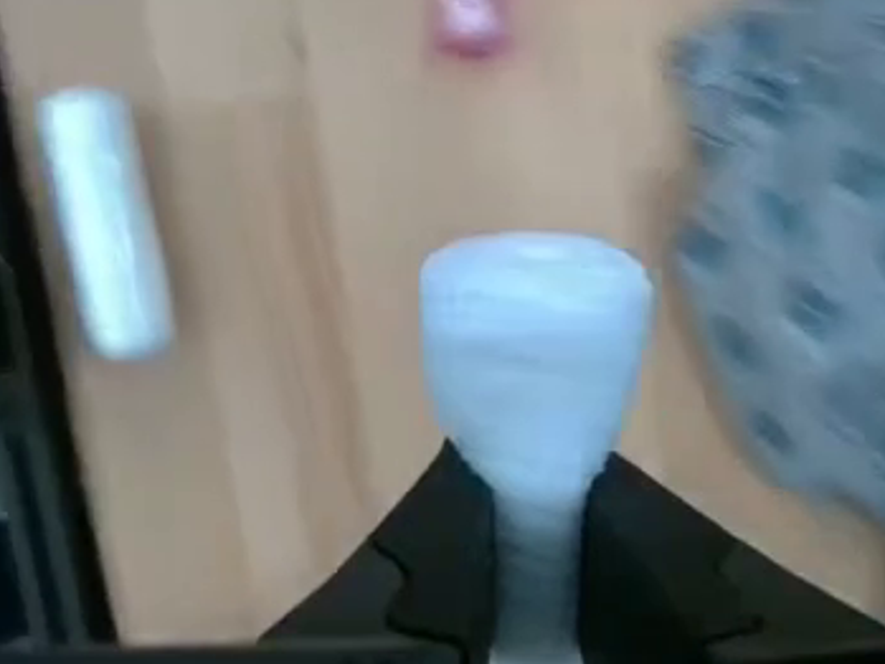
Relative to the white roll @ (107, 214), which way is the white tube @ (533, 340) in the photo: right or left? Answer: right
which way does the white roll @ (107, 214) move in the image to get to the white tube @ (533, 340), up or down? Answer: down
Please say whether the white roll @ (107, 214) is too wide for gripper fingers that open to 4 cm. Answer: no
